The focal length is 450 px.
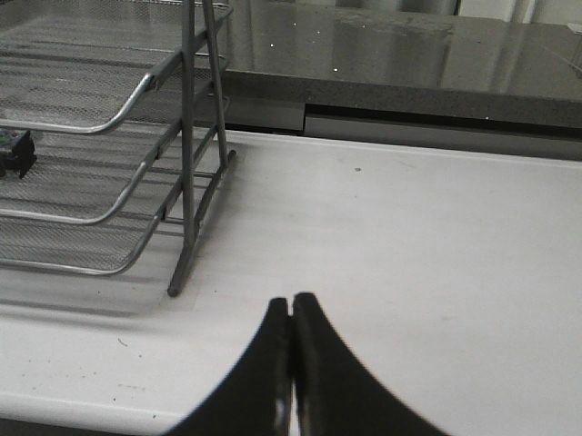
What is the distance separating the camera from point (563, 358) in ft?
1.186

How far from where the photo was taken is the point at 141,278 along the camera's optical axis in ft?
1.339

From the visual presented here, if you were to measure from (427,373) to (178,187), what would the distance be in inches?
10.17

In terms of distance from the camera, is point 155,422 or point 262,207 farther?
point 262,207

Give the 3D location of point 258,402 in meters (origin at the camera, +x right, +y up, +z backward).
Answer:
(-0.004, -0.030, -0.068)

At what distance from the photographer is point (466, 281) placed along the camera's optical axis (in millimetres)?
432

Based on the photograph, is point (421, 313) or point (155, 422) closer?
point (155, 422)

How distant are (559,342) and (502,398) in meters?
0.088

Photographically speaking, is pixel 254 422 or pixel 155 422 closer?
pixel 254 422

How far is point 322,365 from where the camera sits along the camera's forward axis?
0.079m

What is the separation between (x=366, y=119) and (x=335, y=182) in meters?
0.155

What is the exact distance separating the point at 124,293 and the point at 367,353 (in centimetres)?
21.3

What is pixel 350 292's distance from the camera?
1.342ft

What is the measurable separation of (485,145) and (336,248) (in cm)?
33.9

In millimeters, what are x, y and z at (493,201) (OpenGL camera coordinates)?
(254, 8, -558)

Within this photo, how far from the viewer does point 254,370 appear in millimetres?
79

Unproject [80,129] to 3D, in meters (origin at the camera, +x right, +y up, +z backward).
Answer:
(-0.137, 0.051, -0.297)

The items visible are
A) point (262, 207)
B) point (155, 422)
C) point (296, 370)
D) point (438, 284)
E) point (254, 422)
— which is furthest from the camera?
point (262, 207)

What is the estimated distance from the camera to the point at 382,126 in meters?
0.665

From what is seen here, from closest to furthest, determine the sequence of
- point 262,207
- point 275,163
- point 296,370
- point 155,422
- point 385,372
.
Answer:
point 296,370, point 155,422, point 385,372, point 262,207, point 275,163

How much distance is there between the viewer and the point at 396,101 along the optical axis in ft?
2.061

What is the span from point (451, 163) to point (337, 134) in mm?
169

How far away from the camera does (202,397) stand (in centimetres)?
31.5
